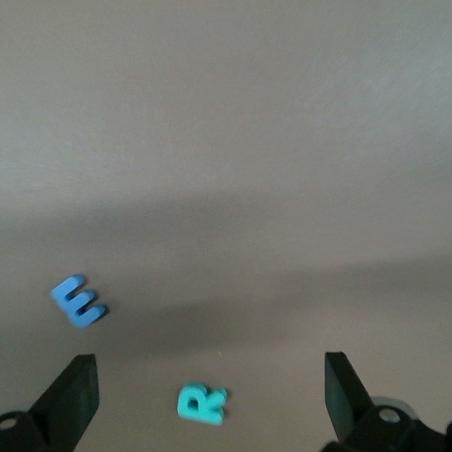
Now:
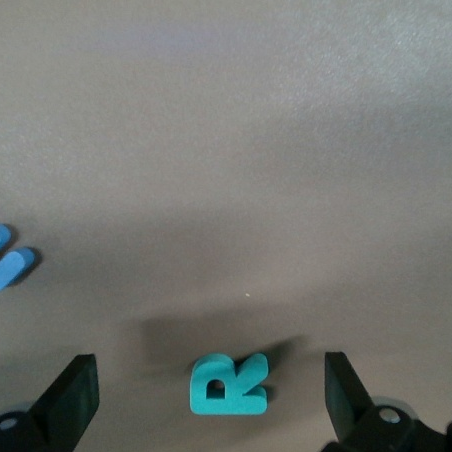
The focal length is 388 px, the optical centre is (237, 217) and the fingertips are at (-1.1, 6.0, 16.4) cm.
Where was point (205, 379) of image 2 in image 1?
[188, 397]
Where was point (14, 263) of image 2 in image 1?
[94, 312]
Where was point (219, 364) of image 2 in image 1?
[198, 390]
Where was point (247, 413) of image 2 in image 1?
[210, 420]
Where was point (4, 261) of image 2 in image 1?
[89, 310]
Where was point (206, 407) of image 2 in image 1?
[186, 413]
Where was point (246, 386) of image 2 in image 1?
[211, 406]
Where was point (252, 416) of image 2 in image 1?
[213, 423]
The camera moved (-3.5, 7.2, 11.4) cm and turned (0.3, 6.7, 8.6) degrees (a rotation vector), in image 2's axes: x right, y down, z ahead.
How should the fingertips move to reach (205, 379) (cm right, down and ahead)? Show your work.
Match in image 1: (188, 397)
Lens distortion: small
Without the rotation = (188, 397) rotated by (-0.3, -6.7, -8.6) degrees = (170, 412)
Shift in x = 170 - 205 = -35 px
Pixels from centre = 170 - 237 = -67 px
Depth = (focal length * move right - pixels from centre * move ahead) / shift = (388 * (-3.5) - (-67) * 11.4) / (-35) = (-1358 - (-763.8)) / (-35) = -594.2 / (-35) = 17.0 cm
Right of the camera = (x - centre x) * depth / focal length = (205 - 237) * 17.0 / 388 = -1.4 cm
Down from the camera = (y - centre y) * depth / focal length = (379 - 217) * 17.0 / 388 = 7.1 cm
From the fingertips = (right, down, depth) - fingertips = (-1.4, 7.1, 17.0) - (-1.1, 6.0, 16.4) = (-0.3, 1.1, 0.6) cm
Between the fingers? maybe
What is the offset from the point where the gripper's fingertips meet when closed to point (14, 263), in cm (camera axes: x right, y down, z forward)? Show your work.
Match in image 1: (94, 312)
Lens distortion: small
Without the rotation = (94, 312) rotated by (-0.3, -6.7, -8.6) degrees = (57, 344)
Shift in y = 344 - 263 = 81 px
Pixels from centre = 344 - 217 = 127 px
Depth = (focal length * move down - pixels from centre * move ahead) / shift = (388 * 7.2 - 127 * 11.4) / 81 = (2793.6 - 1447.8) / 81 = 1345.8 / 81 = 16.6 cm
Right of the camera = (x - centre x) * depth / focal length = (14 - 237) * 16.6 / 388 = -9.5 cm
Down from the camera = (y - centre y) * depth / focal length = (263 - 217) * 16.6 / 388 = 2.0 cm
From the fingertips = (right, down, depth) - fingertips = (-9.5, 2.0, 16.6) - (-1.1, 6.0, 16.4) = (-8.4, -4.0, 0.2) cm
Between the fingers? no
